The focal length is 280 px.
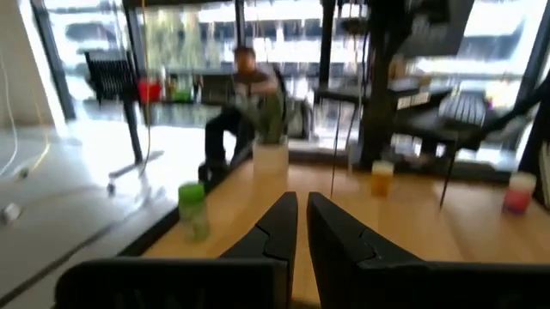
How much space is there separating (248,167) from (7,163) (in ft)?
11.36

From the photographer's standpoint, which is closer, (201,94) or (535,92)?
(535,92)

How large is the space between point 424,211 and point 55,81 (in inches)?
184.22

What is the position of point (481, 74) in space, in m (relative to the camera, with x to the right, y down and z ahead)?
(1.824, -0.743, 2.464)

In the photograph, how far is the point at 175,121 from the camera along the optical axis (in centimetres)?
349.9

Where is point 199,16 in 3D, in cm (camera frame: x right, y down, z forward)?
(-86.2, -155.4, 305.7)

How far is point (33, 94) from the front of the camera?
362.0cm

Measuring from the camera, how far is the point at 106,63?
220.4 centimetres

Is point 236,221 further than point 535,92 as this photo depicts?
No

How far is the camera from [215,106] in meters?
2.17

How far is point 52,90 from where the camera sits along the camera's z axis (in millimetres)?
3710

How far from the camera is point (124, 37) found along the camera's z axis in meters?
3.31

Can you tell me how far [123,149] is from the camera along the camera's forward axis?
3433mm

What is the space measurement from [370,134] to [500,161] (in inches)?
14.90

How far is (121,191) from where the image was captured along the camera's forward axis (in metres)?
2.45

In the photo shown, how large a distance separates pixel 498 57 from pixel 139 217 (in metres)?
3.24

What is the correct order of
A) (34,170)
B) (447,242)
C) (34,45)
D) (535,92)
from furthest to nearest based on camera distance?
(34,45)
(34,170)
(535,92)
(447,242)

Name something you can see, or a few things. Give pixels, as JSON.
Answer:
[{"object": "person", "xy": [245, 95]}]
